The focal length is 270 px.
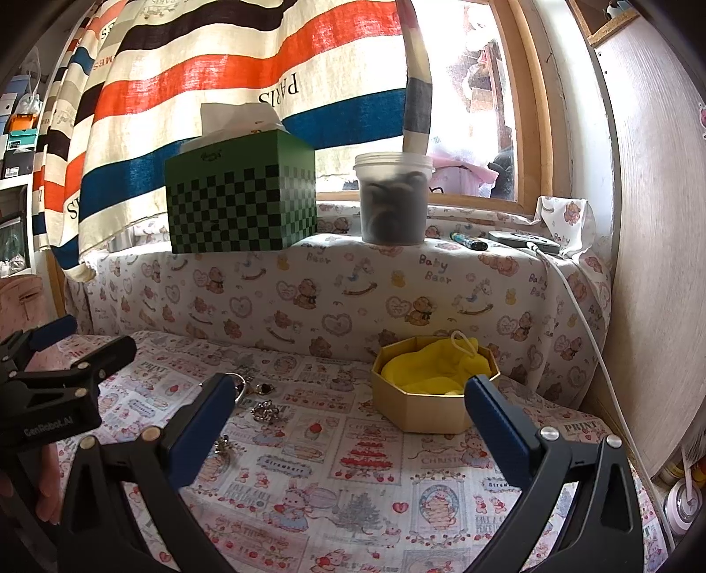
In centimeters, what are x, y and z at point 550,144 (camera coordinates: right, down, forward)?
(31.9, -24.6, 29.3)

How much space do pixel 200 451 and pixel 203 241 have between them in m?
0.289

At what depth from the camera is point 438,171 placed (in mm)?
427

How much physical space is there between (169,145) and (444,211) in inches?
16.61

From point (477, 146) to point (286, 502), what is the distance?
0.566 metres

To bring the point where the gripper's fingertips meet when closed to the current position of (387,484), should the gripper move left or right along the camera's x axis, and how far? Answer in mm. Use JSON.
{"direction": "right", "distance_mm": 25}

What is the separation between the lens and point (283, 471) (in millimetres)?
173

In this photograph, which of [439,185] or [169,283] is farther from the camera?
[439,185]

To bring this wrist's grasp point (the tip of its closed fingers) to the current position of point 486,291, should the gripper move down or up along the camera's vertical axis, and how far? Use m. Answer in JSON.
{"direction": "up", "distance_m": 0.043}

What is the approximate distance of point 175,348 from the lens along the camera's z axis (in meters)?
0.336

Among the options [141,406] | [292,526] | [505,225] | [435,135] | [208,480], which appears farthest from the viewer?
[435,135]

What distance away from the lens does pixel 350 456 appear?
19.2 centimetres

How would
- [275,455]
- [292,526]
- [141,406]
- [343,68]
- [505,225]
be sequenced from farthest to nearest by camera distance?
[505,225], [343,68], [141,406], [275,455], [292,526]

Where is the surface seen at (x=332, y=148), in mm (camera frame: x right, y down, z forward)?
(-27, -211, 341)

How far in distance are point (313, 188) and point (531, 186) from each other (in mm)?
364

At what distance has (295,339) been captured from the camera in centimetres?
34.5

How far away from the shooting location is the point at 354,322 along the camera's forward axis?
1.044 ft

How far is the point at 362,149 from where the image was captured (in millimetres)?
319

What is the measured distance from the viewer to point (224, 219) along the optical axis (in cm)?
27.9

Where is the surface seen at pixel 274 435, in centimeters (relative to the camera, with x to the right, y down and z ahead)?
(-6.8, 12.2, 21.1)

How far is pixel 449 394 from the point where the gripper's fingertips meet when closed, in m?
0.124

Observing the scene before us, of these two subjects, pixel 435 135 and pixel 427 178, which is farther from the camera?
pixel 435 135

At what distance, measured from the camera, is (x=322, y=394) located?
27.2 cm

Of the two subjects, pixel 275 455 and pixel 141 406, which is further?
pixel 141 406

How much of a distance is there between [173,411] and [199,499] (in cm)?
11.9

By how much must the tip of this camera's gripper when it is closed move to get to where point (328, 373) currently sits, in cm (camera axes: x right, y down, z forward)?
(-2.8, 5.3, 17.9)

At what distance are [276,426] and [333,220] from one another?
11.51 inches
